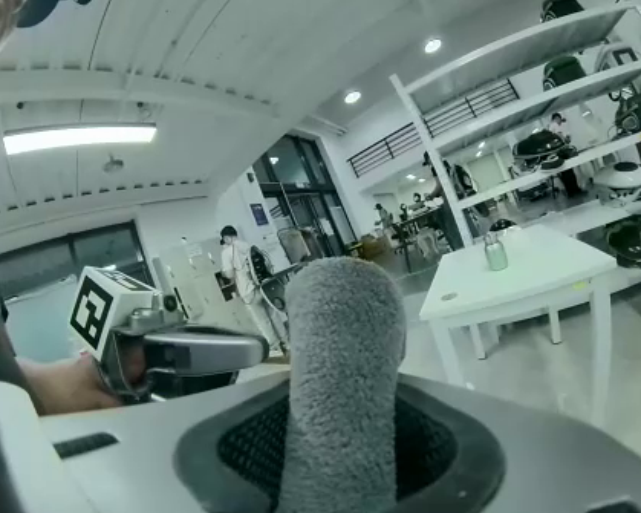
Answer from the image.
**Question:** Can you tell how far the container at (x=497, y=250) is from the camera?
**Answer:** Depth: 0.694 m.

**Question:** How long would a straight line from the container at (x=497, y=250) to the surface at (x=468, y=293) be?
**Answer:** Best guess: 0.211 m.

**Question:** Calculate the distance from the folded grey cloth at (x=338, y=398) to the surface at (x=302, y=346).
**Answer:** Best guess: 0.021 m.

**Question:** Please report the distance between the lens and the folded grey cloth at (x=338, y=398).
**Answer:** 0.067 m from the camera.

